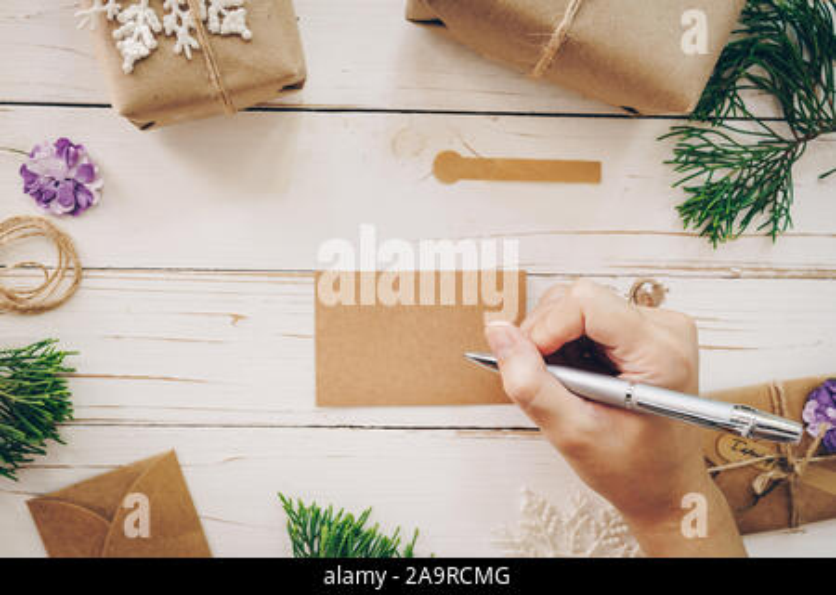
Please tell me how long the silver ballpoint pen located at column 669, row 402 is.
130 millimetres
distance from camera to the green cedar sprig located at column 339, row 534?
344 millimetres
Jaw opening for the silver ballpoint pen located at column 669, row 402?
9 millimetres
Distance of the purple dried flower bunch located at column 62, row 177 relative to the green cedar sprig located at column 339, row 534?
206 millimetres
Give me the width of the purple dried flower bunch located at column 62, row 177, please.
34 millimetres
Along the viewing direction, how far away is the purple dried flower bunch located at column 62, row 177?
344 millimetres
